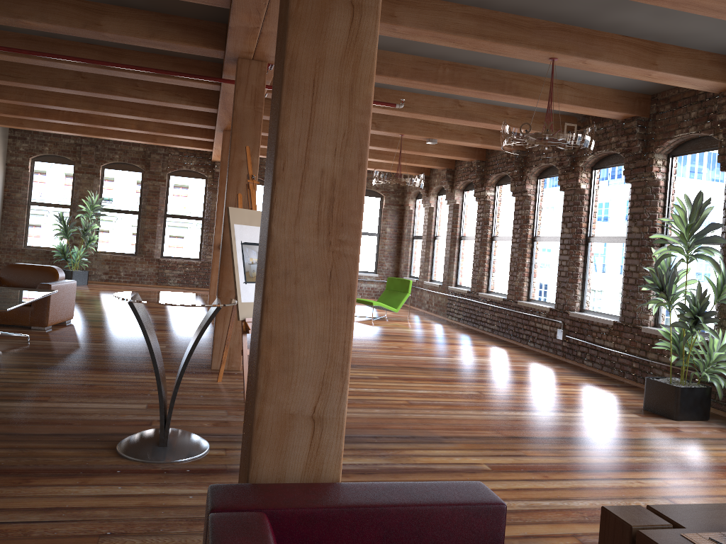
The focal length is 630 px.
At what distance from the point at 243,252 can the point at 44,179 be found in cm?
1115

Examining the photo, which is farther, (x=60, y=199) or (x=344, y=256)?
(x=60, y=199)

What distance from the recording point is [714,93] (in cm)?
643

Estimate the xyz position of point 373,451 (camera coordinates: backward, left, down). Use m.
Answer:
(-4.08, -0.07, 1.36)

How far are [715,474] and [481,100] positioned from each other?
5.37 metres

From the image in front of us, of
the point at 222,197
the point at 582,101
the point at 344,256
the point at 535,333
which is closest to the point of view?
the point at 344,256

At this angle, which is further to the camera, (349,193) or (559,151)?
(559,151)

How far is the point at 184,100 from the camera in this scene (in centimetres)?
887

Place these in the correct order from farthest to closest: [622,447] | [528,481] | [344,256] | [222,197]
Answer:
[222,197] > [622,447] > [528,481] > [344,256]

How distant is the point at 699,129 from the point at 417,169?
8.13 meters

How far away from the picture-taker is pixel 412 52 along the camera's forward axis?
6546mm

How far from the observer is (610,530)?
1962 mm

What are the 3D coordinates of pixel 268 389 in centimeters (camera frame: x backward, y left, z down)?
(-190, 29, 44)

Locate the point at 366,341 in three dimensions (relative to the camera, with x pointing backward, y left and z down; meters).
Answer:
(-8.89, -0.05, 1.40)

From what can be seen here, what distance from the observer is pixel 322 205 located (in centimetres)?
193

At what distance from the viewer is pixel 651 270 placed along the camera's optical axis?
5.83 metres

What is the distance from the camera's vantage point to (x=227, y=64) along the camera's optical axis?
21.1 ft

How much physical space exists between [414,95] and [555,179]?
2896mm

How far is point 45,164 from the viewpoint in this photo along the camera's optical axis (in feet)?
47.1

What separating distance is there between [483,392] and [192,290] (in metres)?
10.1

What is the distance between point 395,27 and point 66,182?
1175 cm

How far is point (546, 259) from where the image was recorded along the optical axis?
969cm
